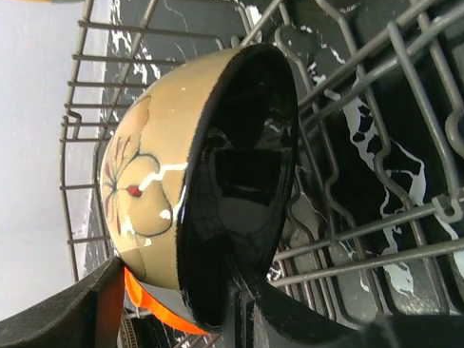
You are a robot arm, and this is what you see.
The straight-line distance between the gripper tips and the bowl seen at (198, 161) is 0.057 metres.
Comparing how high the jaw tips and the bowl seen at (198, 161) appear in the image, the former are lower.
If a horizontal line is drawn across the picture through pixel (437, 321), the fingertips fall above it.
